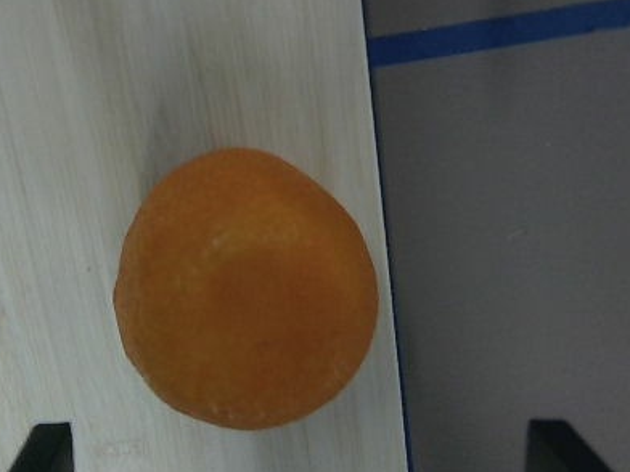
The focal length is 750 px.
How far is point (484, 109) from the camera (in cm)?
24.7
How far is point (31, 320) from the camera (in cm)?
25.8
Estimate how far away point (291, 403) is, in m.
0.189
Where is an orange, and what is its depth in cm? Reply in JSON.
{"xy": [248, 288], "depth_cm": 18.3}
